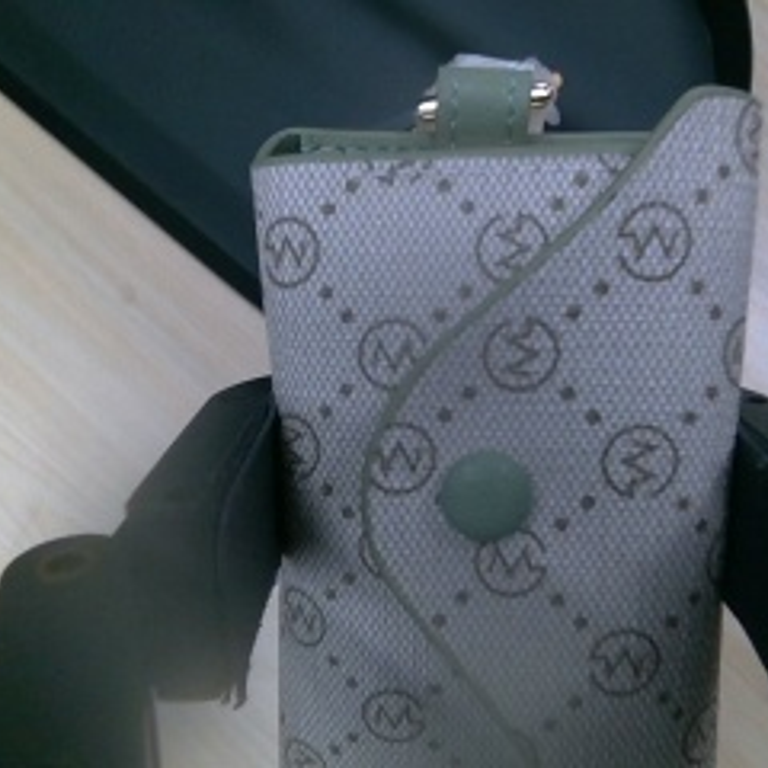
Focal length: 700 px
Vertical direction in the photo, the round snap button at pixel (481, 494) to the grey patterned key pouch at pixel (513, 321): up.
To bring the grey patterned key pouch at pixel (513, 321) to the horizontal middle of the image, push it to the left.
